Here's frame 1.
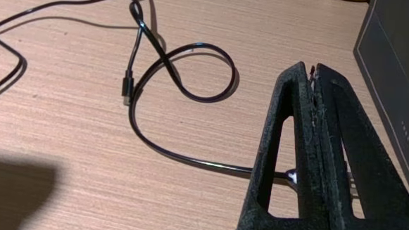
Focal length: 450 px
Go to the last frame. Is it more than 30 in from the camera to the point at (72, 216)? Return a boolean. false
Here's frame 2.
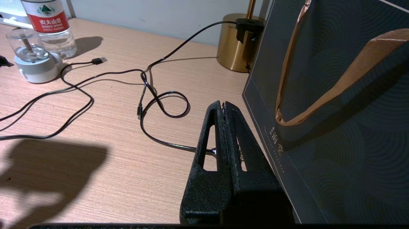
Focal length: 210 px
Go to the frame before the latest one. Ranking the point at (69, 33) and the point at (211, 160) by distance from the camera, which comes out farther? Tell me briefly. The point at (69, 33) is deeper.
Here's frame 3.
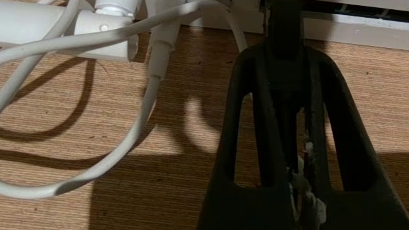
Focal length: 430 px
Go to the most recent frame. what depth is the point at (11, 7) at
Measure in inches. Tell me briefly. It's 5.0 in away.
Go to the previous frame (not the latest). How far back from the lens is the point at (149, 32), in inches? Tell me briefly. 24.2 in from the camera.
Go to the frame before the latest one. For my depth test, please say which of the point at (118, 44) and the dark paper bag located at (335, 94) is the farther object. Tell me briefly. That would be the point at (118, 44).
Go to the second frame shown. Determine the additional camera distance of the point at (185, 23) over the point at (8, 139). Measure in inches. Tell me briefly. The point at (185, 23) is 10.9 in farther back.
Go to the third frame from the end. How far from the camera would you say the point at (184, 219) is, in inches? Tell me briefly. 12.4 in or so.
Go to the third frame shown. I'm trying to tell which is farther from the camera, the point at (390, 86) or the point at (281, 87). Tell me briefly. Probably the point at (390, 86).
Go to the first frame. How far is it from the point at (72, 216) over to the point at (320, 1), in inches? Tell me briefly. The distance is about 13.5 in.
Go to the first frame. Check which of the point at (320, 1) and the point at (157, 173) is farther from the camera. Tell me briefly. The point at (320, 1) is the more distant one.
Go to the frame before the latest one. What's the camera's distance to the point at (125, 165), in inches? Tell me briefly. Roughly 12.0 in from the viewpoint.
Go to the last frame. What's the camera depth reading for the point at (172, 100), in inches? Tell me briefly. 5.6 in from the camera.
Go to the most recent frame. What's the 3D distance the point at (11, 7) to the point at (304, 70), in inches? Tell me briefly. It comes to 3.4 in.
